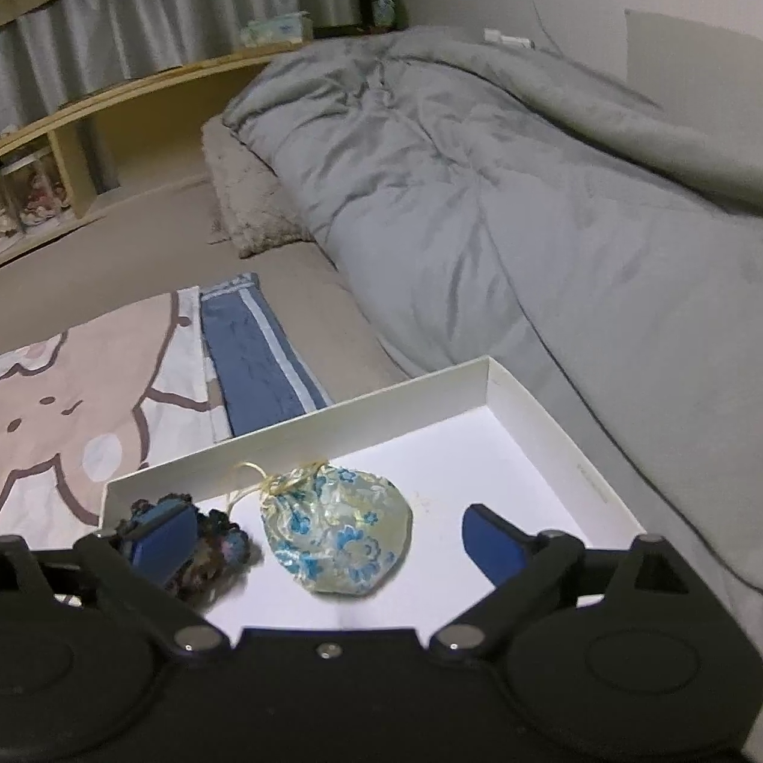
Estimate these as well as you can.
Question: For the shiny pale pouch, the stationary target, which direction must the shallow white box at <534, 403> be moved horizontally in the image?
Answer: left

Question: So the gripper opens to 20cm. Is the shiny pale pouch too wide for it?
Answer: no

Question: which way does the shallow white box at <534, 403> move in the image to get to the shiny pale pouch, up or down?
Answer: down

